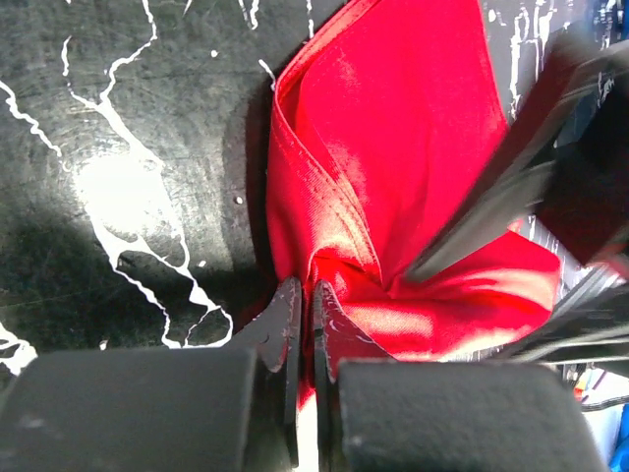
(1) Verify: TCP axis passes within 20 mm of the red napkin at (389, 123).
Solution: no
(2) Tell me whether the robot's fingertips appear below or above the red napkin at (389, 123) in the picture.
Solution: below
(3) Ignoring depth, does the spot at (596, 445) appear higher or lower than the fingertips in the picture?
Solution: lower
